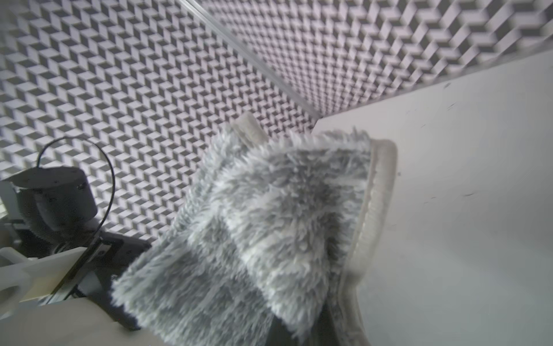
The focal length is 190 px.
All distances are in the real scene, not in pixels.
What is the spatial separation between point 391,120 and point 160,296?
45.2cm

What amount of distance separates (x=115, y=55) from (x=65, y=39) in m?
0.10

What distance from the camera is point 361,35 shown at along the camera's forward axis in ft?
1.30

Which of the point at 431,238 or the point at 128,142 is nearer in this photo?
the point at 431,238

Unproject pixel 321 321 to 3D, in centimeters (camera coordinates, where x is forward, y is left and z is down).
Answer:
(6.3, -1.3, 4.4)

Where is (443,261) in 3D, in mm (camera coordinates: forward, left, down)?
(228, -191, 93)

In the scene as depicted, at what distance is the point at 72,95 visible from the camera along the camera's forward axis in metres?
0.53

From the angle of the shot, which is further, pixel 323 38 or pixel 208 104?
pixel 208 104

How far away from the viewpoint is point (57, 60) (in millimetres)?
508

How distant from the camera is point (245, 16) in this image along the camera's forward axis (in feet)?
1.77

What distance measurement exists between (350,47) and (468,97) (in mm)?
245

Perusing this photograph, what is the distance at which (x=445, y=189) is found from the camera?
262 millimetres

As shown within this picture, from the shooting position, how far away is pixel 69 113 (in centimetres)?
53.5

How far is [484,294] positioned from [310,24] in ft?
1.69

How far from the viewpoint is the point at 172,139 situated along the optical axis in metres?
0.65

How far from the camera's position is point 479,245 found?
21.0cm

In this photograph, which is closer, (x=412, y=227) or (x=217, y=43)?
(x=412, y=227)

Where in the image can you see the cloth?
(269, 224)
